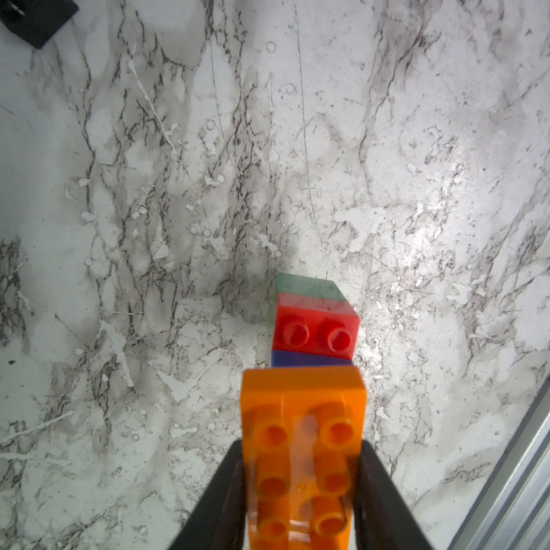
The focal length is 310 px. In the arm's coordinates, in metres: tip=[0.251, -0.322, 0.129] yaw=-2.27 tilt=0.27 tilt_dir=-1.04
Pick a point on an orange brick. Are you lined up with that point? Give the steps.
Orange brick: pixel (302, 405)
Spot straight below the gripper: (296, 454)
Error right in the image: about 0.001 m
Error up in the image: about 0.023 m
Image right, in the arm's axes = (cos(yaw), sin(yaw)) = (cos(-2.27), sin(-2.27)) = (-0.644, -0.765)
Image up, in the arm's axes = (-sin(yaw), cos(yaw)) = (0.765, -0.644)
Move = error right * image right + error up * image up = 0.001 * (-0.644, -0.765) + 0.023 * (0.765, -0.644) = (0.017, -0.016) m
Target = tip + move = (0.251, -0.322) + (0.017, -0.016) = (0.268, -0.338) m
Length of the move = sqrt(0.017^2 + (-0.016)^2) = 0.023 m
Lined up (within 0.02 m)? 0.023 >= 0.02, so no
